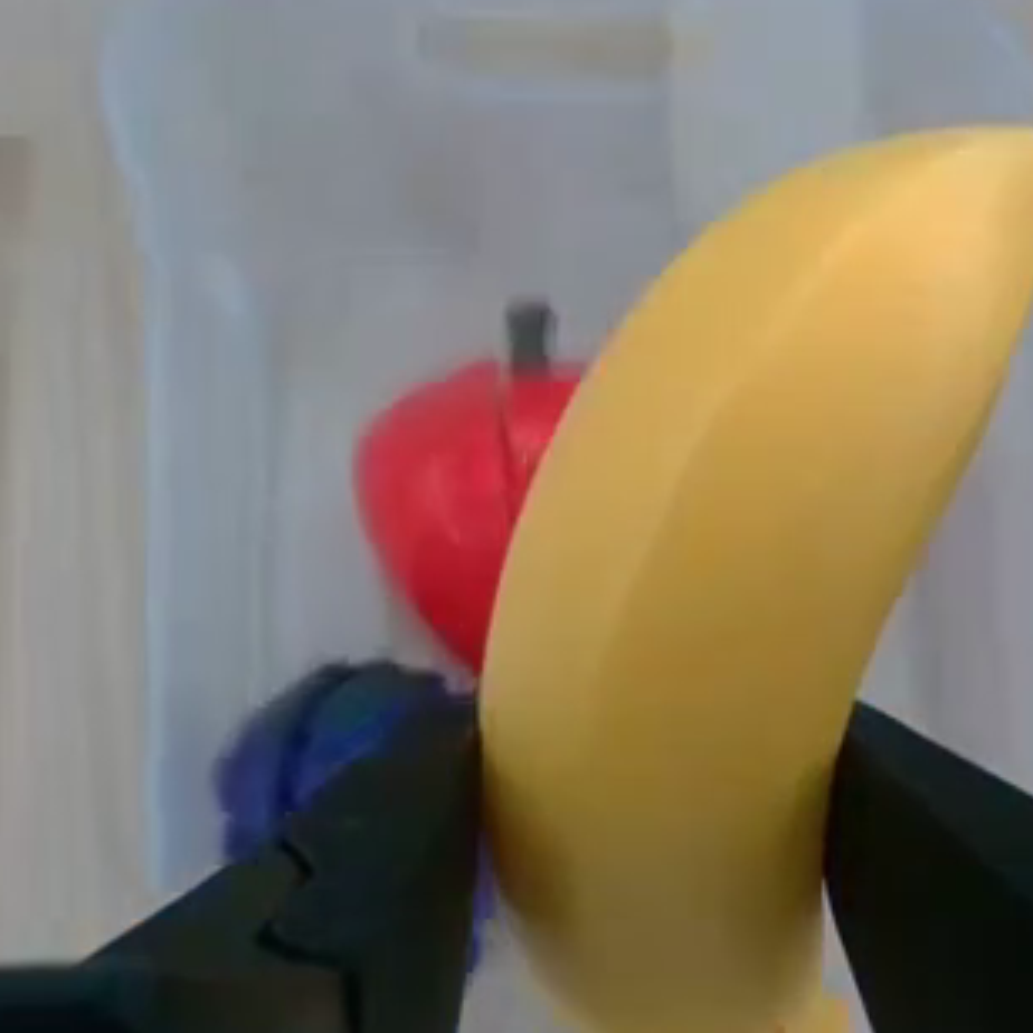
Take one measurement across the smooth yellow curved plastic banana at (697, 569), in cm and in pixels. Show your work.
True size: about 3.2 cm
Edges: (523, 524), (883, 618)
Size in the image = sqrt((883 - 523)^2 + (618 - 524)^2) = 372 px
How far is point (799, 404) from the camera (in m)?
0.09
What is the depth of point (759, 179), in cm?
24.9
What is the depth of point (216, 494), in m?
0.22
